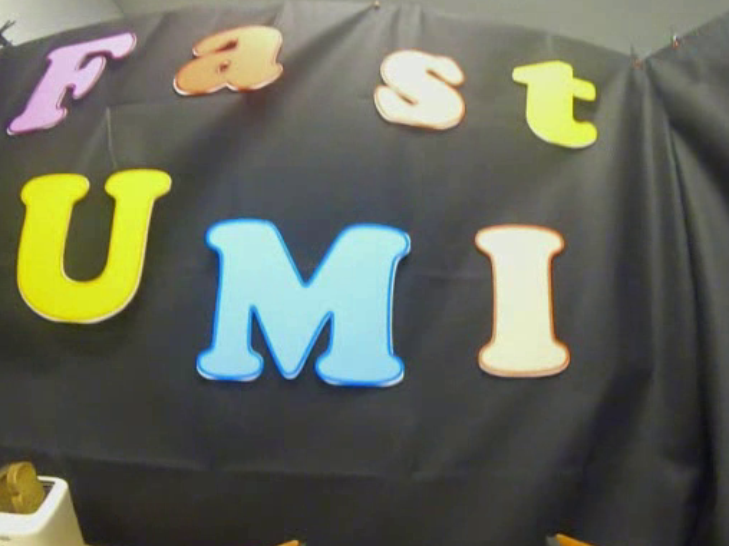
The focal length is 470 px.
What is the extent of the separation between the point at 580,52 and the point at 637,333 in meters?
0.809

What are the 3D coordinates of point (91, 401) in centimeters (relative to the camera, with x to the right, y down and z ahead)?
(-48.9, 22.5, 68.0)

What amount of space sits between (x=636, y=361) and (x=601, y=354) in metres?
0.076

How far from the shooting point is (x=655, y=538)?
0.604 m

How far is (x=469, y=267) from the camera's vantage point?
77.9 centimetres

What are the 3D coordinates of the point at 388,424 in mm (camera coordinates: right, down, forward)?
(35, 275, 704)

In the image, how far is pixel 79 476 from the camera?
0.644 meters

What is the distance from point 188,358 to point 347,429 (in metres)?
0.294

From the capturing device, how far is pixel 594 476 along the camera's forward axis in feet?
2.250

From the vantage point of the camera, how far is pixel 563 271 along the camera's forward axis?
0.789 meters

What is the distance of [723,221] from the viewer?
702 millimetres

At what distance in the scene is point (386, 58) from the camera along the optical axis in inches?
34.89

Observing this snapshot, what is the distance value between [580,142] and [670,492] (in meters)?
0.825

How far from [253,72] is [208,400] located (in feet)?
2.349

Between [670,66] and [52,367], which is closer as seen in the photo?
[52,367]

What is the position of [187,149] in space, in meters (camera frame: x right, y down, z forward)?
(-0.332, -0.272, 0.796)

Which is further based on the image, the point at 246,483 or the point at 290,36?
the point at 290,36

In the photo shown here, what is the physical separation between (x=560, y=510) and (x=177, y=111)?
1.126 m

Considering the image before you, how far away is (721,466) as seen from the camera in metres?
0.562

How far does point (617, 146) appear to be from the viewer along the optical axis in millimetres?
869
